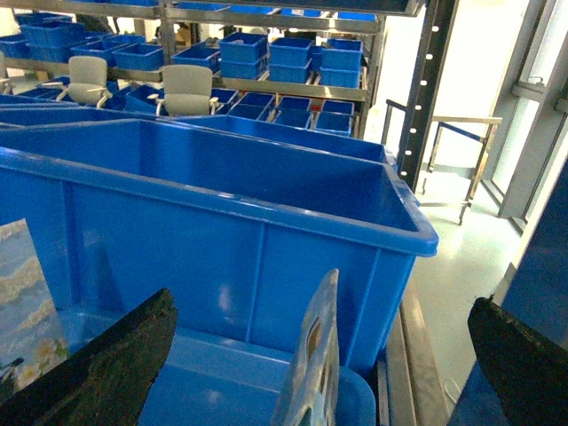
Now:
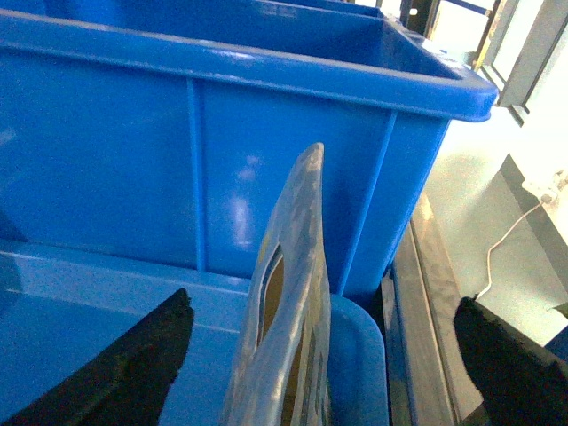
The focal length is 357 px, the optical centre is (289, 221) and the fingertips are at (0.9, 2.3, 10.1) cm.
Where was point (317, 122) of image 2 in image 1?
[333, 252]
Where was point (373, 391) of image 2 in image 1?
out of view
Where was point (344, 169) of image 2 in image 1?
[349, 281]
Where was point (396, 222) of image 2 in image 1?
[383, 320]
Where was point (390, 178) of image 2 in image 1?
[377, 290]
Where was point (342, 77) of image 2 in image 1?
[350, 228]
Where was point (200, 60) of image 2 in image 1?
[272, 215]
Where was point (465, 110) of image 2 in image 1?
[421, 250]
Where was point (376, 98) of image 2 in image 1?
[368, 241]
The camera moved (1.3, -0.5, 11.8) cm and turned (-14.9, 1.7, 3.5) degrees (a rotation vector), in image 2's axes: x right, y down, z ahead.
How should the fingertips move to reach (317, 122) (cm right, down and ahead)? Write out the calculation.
Match in image 1: (333, 252)
Lens distortion: small
Without the rotation = (333, 252) rotated by (14.9, -1.7, -3.5) degrees = (322, 156)
Parallax in y = 156 - 122 = 34 px
Pixels from centre = 156 - 221 = -65 px
Depth = (focal length * move down - pixels from centre * move ahead) / parallax = (357 * (-0.5) - (-65) * 11.8) / 34 = (-178.5 - (-767)) / 34 = 588.5 / 34 = 17.3 cm
Right of the camera = (x - centre x) * depth / focal length = (317 - 289) * 17.3 / 357 = 1.4 cm
Down from the camera = (y - centre y) * depth / focal length = (122 - 221) * 17.3 / 357 = -4.8 cm
Offset = (right, down, depth) - fingertips = (1.4, -4.8, 17.3) - (0.9, 2.3, 10.1) = (0.5, -7.1, 7.2) cm
Would the fingertips close on that exact spot? no
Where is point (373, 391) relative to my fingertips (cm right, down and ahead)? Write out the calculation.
Match in image 1: out of view, so can't triangulate
Depth ≈ 18.9 cm
Right of the camera = (x - centre x) * depth / focal length = (373 - 289) * 18.9 / 357 = 4.4 cm
Down from the camera = (y - centre y) * depth / focal length = (391 - 221) * 18.9 / 357 = 9.0 cm
Offset = (right, down, depth) - fingertips = (4.4, 9.0, 18.9) - (0.9, 2.3, 10.1) = (3.5, 6.7, 8.8) cm
Would the fingertips close on that exact spot? no
